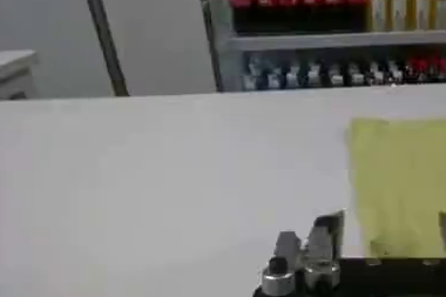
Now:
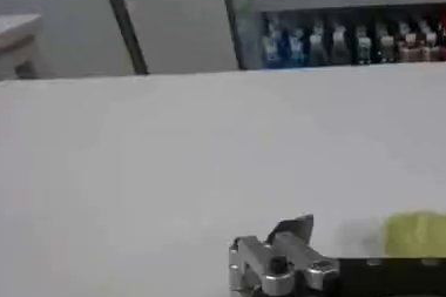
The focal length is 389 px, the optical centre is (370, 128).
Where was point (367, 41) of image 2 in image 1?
[340, 78]
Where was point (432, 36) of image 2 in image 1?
[399, 74]
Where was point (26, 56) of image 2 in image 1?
[19, 88]
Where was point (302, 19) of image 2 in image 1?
[280, 59]
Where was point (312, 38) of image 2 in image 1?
[289, 75]
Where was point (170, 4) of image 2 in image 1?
[157, 45]
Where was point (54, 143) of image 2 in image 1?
[52, 147]
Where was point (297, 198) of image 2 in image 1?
[249, 181]
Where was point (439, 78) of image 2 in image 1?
[380, 98]
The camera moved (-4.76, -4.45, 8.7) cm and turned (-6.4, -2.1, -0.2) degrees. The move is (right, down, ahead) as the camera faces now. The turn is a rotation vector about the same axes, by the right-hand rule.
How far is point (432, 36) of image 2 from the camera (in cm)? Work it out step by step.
Same point in image 1: (399, 74)
Lens distortion: small
Corrected for the turn = (399, 74) rotated by (6.4, 2.1, 0.2) degrees = (414, 29)
Shift in x = 414 - 432 = -18 px
Pixels from centre = 414 - 370 = 44 px
Depth = (focal length * move right - pixels from centre * move ahead) / shift = (389 * (-4.76) - 44 * 8.7) / (-18) = (-1851.64 - 382.8) / (-18) = -2234.44 / (-18) = 124.1 cm
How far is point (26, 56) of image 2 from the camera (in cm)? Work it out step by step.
Same point in image 1: (19, 88)
Lens distortion: too large to triangulate
Estimated depth ≈ 74.6 cm
